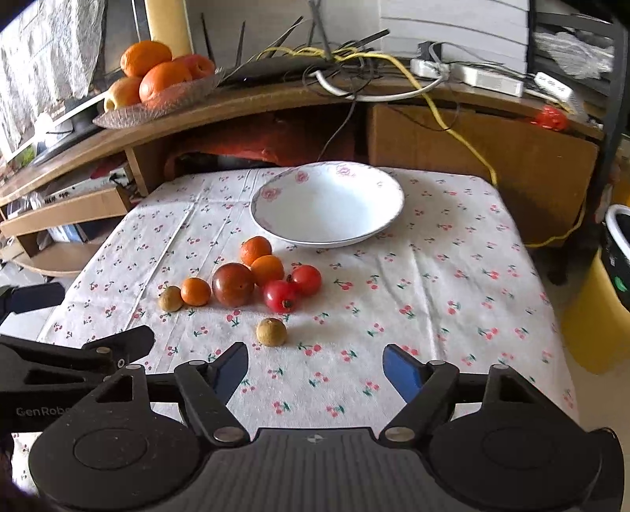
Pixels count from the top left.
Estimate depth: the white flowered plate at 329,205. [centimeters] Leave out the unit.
36.7

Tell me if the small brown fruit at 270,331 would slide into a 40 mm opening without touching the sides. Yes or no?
Yes.

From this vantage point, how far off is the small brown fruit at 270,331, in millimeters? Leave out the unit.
229

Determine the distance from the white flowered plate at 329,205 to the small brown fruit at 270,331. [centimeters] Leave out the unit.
20.0

